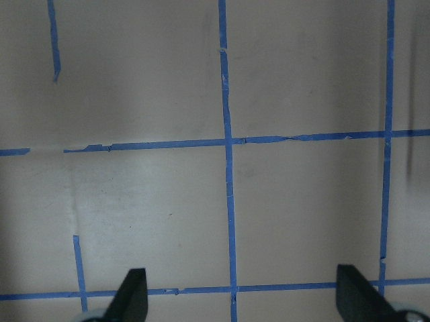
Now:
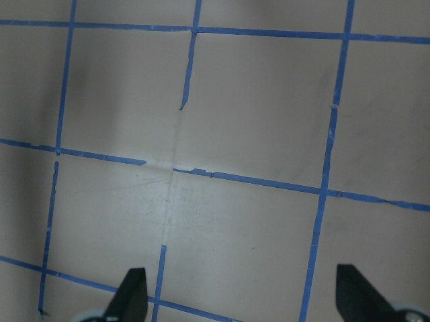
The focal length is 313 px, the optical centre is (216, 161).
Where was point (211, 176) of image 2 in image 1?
[109, 149]
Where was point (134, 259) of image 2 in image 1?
[46, 258]
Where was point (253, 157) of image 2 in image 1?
[150, 120]
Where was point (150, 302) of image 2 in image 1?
[77, 297]
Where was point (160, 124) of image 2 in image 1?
[35, 102]
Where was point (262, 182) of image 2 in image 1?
[165, 145]
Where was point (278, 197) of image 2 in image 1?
[185, 157]
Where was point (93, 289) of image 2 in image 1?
[8, 301]
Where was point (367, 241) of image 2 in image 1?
[278, 180]
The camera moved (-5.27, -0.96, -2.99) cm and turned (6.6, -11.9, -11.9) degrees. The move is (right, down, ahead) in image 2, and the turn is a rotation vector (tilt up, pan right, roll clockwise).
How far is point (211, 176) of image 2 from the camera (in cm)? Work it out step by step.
Same point in image 1: (109, 149)
Lens distortion: small
With the camera's turn undone = (109, 149) rotated by (-6.6, 11.9, 11.9) degrees = (178, 170)
Disparity in x = 178 - 211 = -33 px
Pixels from centre = 178 - 216 = -38 px
Depth = (focal length * move right - pixels from centre * move ahead) / disparity = (313 * (-5.27) - (-38) * (-2.99)) / (-33) = (-1649.51 - 113.62) / (-33) = -1763.13 / (-33) = 53.4 cm
